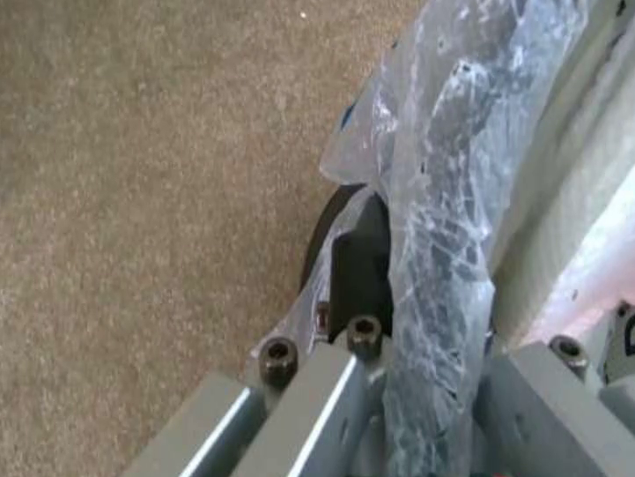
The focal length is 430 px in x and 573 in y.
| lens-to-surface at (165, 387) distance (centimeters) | 33 |
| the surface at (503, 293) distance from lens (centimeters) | 11 |
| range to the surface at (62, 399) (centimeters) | 33 |
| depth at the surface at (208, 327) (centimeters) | 35 |
